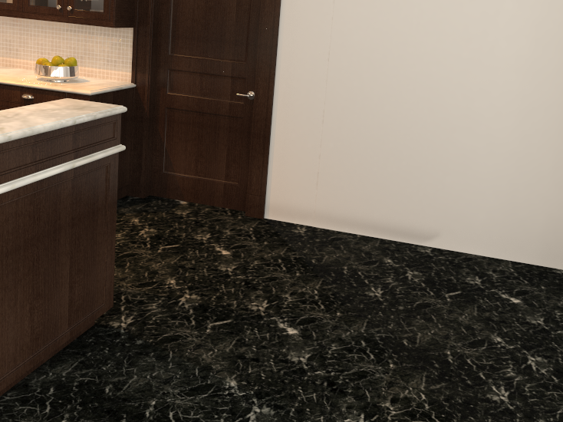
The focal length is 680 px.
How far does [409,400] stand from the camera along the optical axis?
302cm

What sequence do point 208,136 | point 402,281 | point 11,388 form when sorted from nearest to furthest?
1. point 11,388
2. point 402,281
3. point 208,136

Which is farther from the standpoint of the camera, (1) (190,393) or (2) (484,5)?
(2) (484,5)

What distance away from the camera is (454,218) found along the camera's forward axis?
4.77 m

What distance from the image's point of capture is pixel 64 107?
118 inches

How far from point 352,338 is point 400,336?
0.26 m

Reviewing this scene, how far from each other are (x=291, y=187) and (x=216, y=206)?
673 millimetres

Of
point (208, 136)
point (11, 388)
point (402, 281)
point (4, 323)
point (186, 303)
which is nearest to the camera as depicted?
point (4, 323)

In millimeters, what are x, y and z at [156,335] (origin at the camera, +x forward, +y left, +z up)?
(3390, 603, -594)

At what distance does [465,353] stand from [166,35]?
10.5 feet

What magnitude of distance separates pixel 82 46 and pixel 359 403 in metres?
3.66

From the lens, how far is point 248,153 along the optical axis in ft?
17.0

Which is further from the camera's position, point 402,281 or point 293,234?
point 293,234

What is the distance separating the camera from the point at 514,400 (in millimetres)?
3067

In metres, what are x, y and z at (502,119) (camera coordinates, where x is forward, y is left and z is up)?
(4.49, -1.49, 0.61)

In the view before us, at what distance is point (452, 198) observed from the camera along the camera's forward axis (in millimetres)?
4736

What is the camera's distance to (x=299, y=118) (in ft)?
16.1

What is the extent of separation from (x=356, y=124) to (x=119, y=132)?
6.88 feet

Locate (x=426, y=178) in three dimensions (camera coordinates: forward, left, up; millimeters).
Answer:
(4753, -1020, 229)

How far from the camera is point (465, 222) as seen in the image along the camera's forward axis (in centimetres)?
475

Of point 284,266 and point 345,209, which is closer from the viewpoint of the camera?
point 284,266

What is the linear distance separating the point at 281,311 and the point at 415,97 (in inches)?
72.2

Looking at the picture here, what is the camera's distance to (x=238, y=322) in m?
3.58
